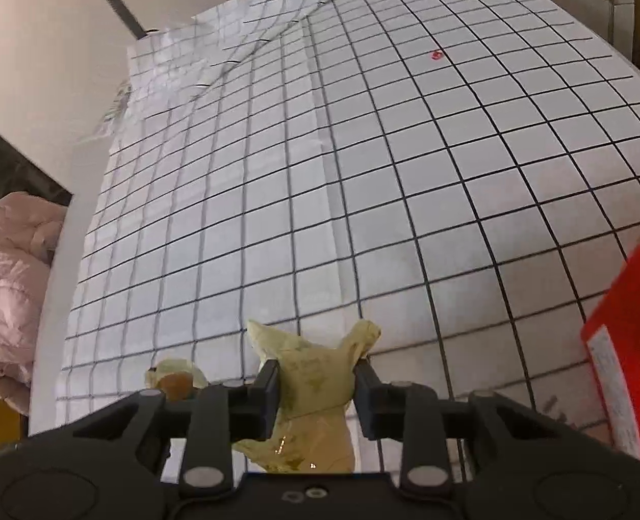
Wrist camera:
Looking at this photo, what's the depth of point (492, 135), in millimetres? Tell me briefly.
Point (492, 135) appears at a camera distance of 285 millimetres.

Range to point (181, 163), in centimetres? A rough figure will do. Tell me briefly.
From the viewpoint of this photo, point (181, 163) is 44 centimetres away.

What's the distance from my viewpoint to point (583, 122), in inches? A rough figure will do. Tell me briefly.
The camera is separated from point (583, 122) by 10 inches.

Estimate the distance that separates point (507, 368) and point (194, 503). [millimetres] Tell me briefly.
The distance of point (507, 368) from point (194, 503) is about 206 millimetres.

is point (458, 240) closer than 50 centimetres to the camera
yes

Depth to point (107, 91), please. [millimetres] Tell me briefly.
The camera is separated from point (107, 91) by 830 millimetres.

